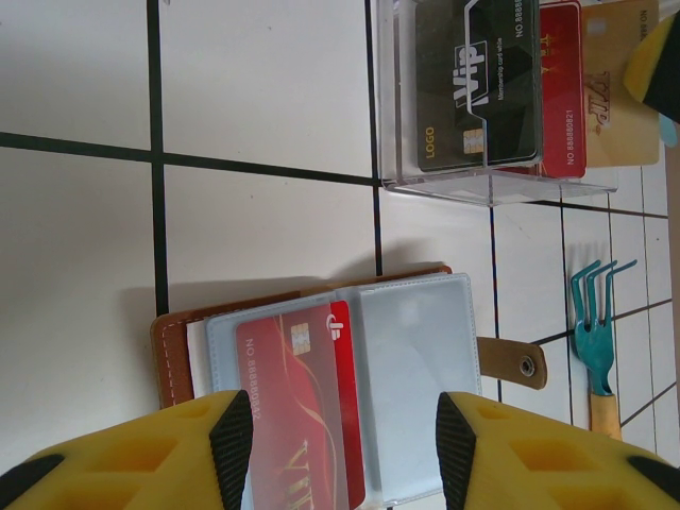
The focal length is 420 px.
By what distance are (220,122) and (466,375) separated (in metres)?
0.156

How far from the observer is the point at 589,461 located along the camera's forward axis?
0.206 feet

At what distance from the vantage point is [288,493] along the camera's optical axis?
14.8 cm

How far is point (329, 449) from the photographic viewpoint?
0.161 m

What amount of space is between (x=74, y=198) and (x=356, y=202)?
111 millimetres

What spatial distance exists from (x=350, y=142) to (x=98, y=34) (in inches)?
4.04

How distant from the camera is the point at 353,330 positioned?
17.4cm

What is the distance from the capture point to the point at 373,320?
0.584 ft

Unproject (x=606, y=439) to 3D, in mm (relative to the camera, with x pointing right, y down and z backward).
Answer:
(44, 30, -68)

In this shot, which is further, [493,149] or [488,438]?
[493,149]

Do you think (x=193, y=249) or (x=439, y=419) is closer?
(x=439, y=419)

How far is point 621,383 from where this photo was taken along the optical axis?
392 mm

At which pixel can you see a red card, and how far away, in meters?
[303, 400], 0.153 meters

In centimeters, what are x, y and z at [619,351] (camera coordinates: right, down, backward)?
(26.6, 8.8, -39.3)

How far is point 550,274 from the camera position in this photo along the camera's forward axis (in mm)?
309

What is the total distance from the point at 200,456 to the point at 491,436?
47 millimetres

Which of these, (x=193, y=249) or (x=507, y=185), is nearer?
(x=193, y=249)

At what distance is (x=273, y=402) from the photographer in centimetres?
14.5
